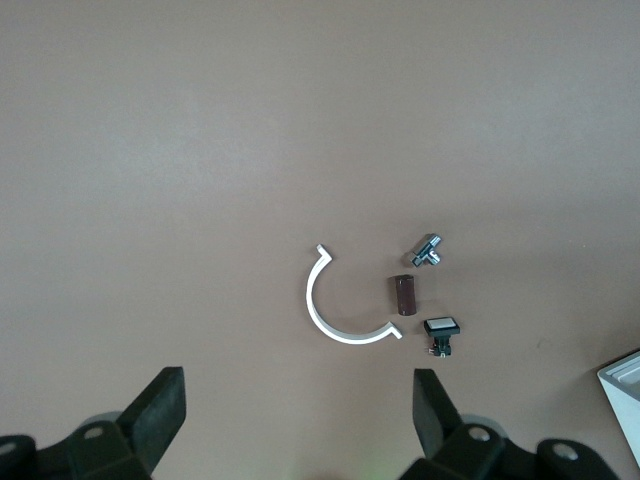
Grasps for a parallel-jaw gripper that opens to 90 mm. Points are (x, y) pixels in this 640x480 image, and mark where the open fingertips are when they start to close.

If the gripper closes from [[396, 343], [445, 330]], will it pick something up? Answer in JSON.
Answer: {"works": false, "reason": "finger_hits_object"}

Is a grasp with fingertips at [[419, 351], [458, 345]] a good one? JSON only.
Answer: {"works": true}

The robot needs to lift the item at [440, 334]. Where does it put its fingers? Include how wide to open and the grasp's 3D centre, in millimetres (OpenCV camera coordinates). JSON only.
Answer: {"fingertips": [[418, 342], [467, 327]], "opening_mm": 85, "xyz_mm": [199, 150, 641]}

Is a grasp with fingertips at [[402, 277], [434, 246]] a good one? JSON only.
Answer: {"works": false, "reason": "finger_hits_object"}

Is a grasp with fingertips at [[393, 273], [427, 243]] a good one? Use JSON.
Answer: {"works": false, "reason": "finger_hits_object"}

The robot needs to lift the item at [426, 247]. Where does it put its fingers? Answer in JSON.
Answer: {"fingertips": [[415, 240], [440, 264]]}

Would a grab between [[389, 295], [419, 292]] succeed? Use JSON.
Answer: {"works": true}

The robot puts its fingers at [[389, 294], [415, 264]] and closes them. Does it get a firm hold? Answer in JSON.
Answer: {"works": false, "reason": "blocked"}

